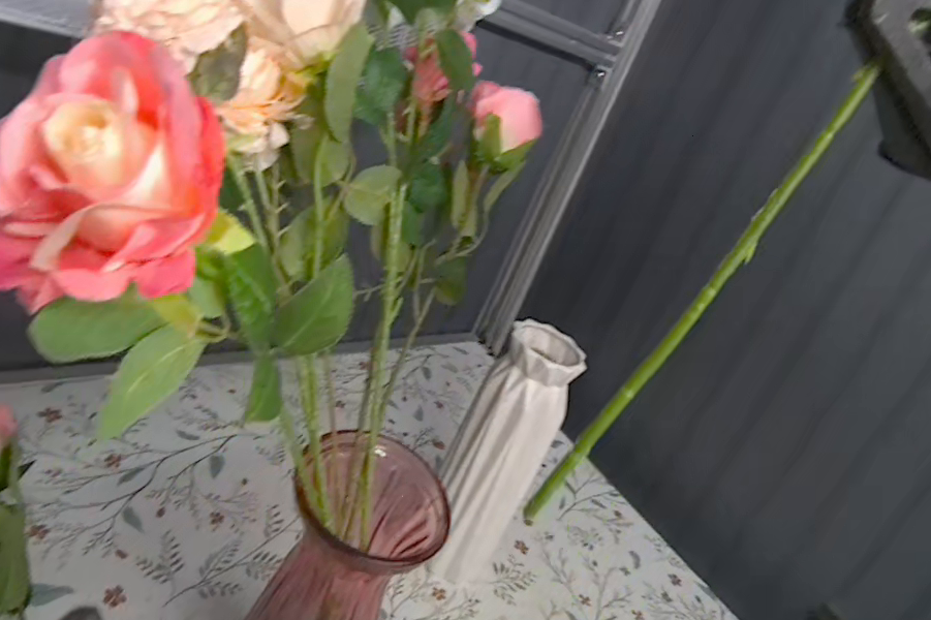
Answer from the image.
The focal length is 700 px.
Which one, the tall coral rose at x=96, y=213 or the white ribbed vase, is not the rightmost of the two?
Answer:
the tall coral rose
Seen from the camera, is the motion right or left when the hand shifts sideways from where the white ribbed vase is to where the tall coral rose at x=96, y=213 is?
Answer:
left
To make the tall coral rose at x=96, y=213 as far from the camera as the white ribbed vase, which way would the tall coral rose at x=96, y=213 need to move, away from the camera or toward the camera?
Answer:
away from the camera
